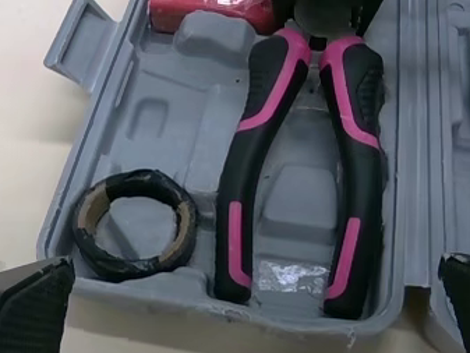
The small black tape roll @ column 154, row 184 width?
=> 4.4 centimetres
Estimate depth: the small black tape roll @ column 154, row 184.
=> 20.3 centimetres
